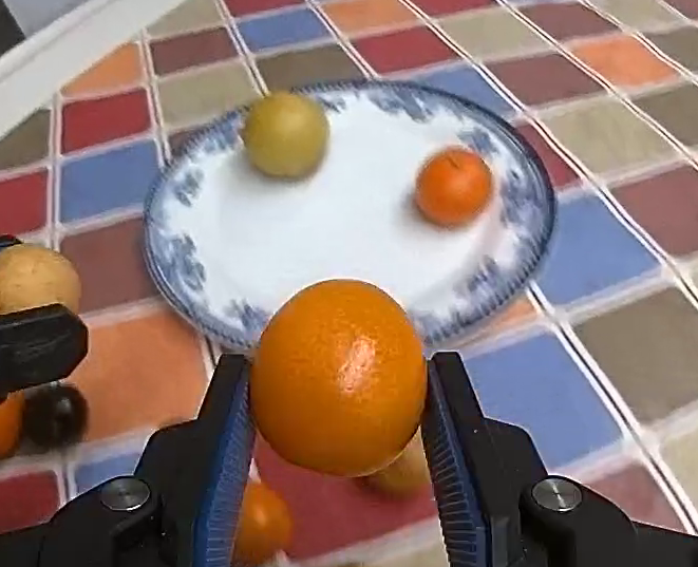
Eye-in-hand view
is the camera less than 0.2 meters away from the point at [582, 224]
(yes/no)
no
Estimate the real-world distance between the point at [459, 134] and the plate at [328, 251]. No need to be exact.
around 0.12 meters
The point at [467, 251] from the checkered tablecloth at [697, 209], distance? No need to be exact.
around 0.14 meters
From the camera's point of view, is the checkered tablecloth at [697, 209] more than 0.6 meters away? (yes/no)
no
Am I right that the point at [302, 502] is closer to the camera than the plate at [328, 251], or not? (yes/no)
yes
